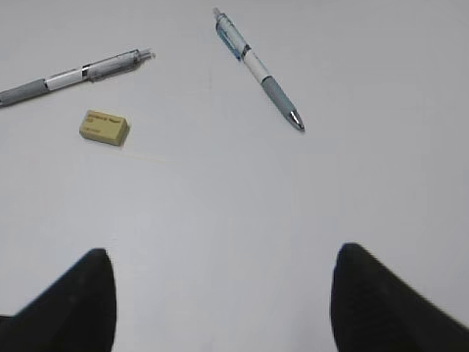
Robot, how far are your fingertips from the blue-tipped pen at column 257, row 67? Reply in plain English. About 313 mm from the blue-tipped pen at column 257, row 67.
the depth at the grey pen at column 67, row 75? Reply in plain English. Close to 406 mm.
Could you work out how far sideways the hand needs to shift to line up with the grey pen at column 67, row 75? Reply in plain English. About 127 mm to the left, I think.
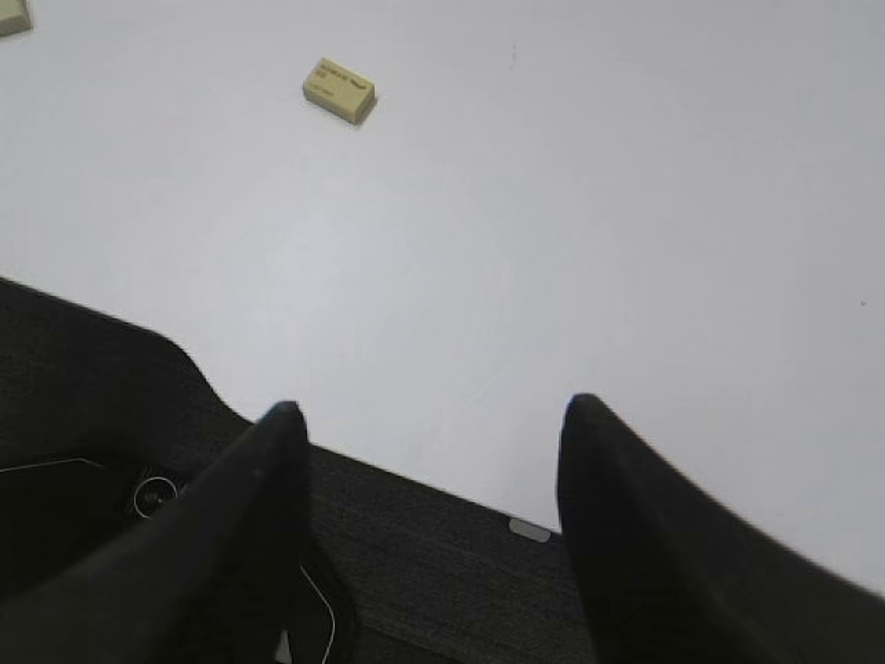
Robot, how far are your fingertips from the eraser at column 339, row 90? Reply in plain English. About 272 mm from the eraser at column 339, row 90.
